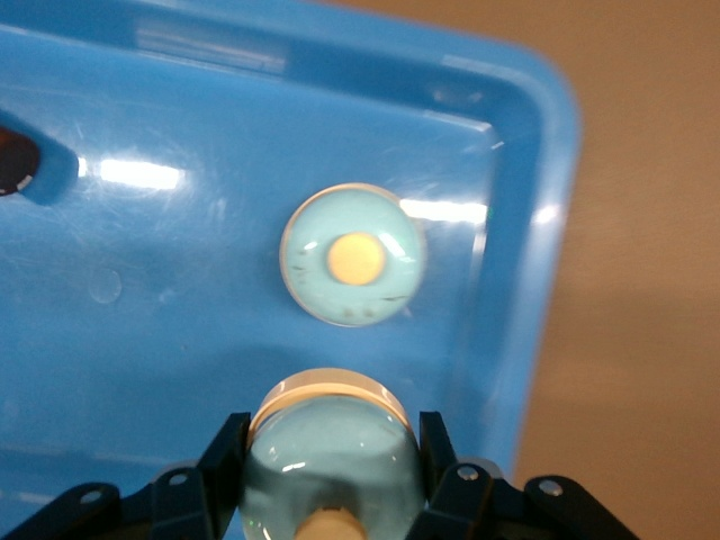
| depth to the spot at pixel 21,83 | 194 millimetres |
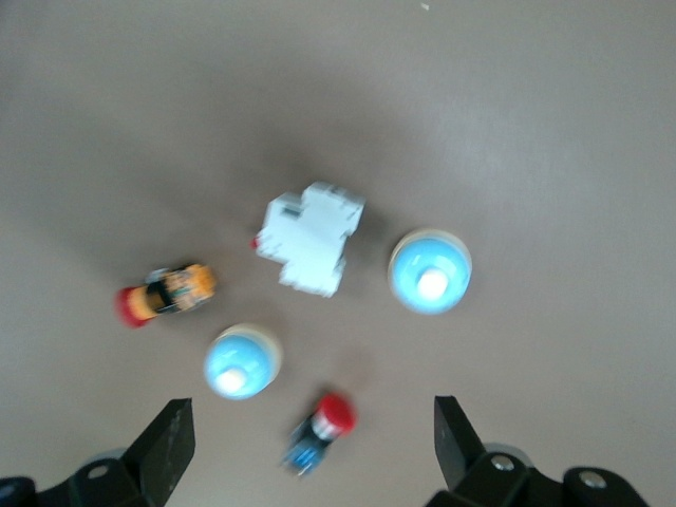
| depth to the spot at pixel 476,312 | 343 millimetres |
